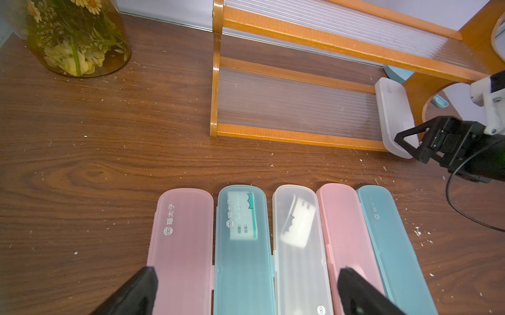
### Is the gap between the fingertips and the pink pencil case at (179, 257) smaller than 10 inches? (yes/no)
yes

### State the gripper-frame displacement from the fingertips to the teal pencil case at (244, 294). In inches, please. Count right and down and forward as positive.
(-0.4, 5.3, 2.6)

### Give the sideways, vertical and forward/back distances from the fingertips to the frosted case at (302, 281). In inches, please. Positive means right and down and forward.
(2.6, 5.6, 3.4)

